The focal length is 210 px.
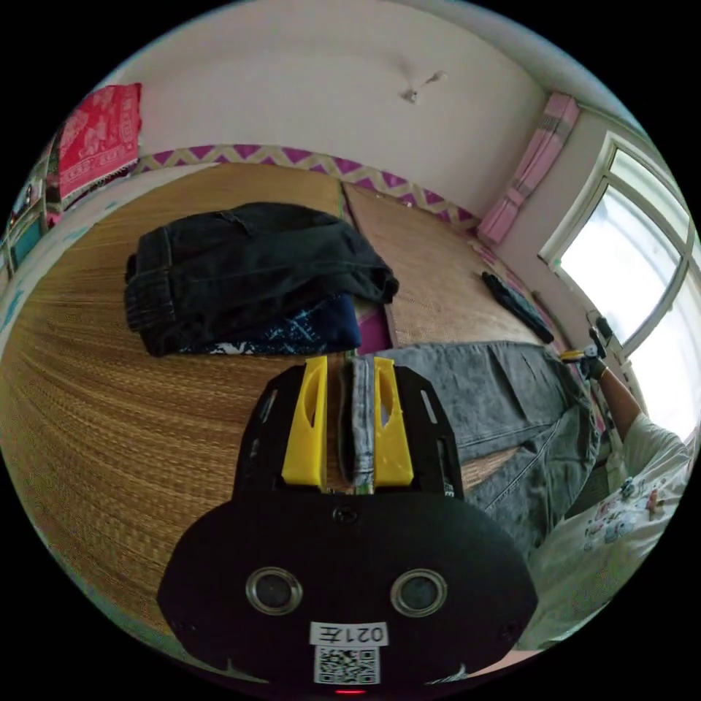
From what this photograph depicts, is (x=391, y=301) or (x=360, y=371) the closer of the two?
(x=360, y=371)

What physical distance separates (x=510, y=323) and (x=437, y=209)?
1638 mm

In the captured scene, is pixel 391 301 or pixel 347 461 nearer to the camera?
pixel 347 461

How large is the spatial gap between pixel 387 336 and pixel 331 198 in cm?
83.5

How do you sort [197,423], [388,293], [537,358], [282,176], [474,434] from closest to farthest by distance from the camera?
1. [197,423]
2. [474,434]
3. [388,293]
4. [537,358]
5. [282,176]

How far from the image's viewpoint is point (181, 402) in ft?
0.576

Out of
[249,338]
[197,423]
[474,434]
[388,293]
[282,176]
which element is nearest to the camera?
[197,423]

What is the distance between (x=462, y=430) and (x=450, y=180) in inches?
85.37

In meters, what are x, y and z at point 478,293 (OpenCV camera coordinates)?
(0.461, -0.232, 0.670)

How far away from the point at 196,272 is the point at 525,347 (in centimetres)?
83.7

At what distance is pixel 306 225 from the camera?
317 mm

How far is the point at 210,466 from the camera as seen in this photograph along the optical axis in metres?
0.154

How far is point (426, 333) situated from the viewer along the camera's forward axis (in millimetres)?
398

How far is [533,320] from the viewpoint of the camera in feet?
2.285

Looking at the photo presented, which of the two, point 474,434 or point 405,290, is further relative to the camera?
point 405,290

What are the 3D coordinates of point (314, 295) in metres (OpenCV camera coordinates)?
(-0.053, -0.078, 0.257)

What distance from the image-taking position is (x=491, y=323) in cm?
55.6

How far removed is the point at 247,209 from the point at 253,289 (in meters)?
0.284

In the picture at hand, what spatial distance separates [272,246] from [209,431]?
0.222 metres

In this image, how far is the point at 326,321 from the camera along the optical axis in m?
0.263

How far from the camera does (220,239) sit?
0.231 meters

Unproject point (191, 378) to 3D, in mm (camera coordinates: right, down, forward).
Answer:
(-190, 26, 194)

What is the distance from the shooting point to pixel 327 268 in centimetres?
26.2
